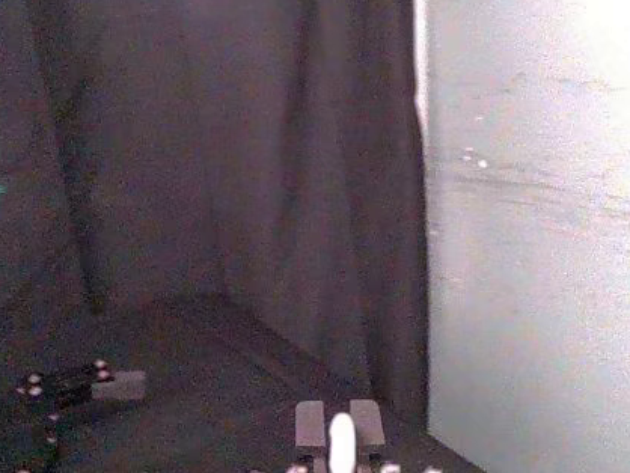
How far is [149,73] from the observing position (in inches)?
29.79

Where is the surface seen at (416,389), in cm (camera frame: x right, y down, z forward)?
(15.7, 23.6, 94.3)

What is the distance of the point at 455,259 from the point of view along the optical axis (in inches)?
34.21

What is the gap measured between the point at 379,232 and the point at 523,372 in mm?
271

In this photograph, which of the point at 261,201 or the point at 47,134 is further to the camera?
the point at 261,201

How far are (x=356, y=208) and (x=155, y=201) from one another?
0.288 metres

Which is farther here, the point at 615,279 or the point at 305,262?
the point at 305,262

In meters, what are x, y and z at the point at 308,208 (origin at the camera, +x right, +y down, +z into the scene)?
(-0.011, -0.042, 0.875)

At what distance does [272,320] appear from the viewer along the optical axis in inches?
36.09

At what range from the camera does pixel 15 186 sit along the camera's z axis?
723 mm

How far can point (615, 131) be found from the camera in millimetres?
639

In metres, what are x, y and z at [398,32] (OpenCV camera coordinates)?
(0.114, -0.279, 0.798)

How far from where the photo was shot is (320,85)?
0.820 m

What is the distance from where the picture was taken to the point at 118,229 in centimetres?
80.8

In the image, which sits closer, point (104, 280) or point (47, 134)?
point (47, 134)

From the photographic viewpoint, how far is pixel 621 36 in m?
0.610

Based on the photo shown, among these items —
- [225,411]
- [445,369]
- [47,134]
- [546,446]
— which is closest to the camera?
[225,411]

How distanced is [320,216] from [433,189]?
6.70 inches

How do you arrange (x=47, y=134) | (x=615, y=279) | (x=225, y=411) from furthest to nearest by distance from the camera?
(x=47, y=134), (x=615, y=279), (x=225, y=411)

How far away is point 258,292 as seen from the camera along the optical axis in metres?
0.904

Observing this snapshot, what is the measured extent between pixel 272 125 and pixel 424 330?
0.382 meters

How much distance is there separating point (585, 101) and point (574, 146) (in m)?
0.052

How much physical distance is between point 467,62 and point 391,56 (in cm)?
10.4
